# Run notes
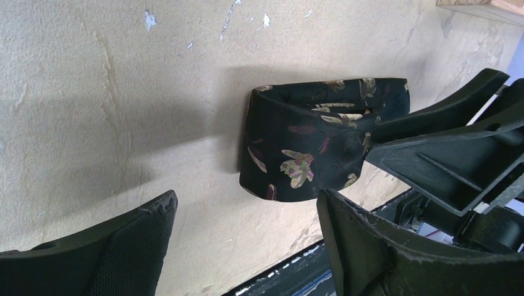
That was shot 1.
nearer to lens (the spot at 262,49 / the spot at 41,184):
The spot at 41,184.
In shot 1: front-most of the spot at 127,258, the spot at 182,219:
The spot at 127,258.
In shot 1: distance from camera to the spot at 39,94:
4.5 inches.
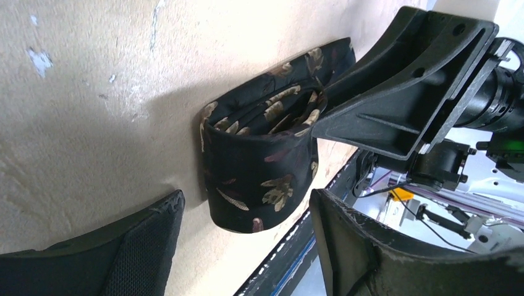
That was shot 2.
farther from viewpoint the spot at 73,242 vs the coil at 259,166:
The coil at 259,166.
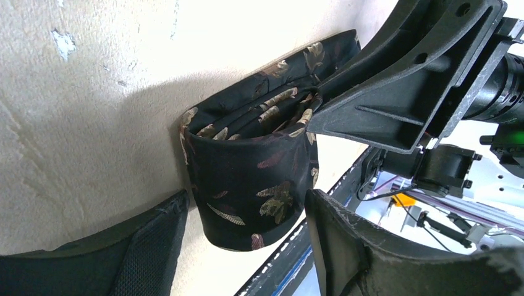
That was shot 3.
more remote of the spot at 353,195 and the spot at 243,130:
The spot at 353,195.
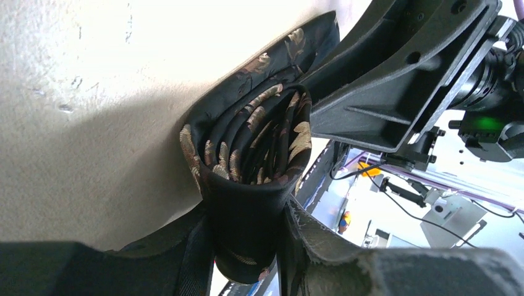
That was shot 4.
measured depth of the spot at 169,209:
5.4 inches.
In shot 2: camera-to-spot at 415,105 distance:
7.6 inches.
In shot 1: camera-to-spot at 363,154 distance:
7.8 inches.
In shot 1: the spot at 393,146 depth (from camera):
7.7 inches.
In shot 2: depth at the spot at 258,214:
6.1 inches.
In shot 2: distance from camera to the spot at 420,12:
7.8 inches.
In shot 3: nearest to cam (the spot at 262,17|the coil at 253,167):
The coil at 253,167.
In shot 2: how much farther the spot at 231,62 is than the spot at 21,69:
2.8 inches.
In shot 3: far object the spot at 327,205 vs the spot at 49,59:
The spot at 327,205.
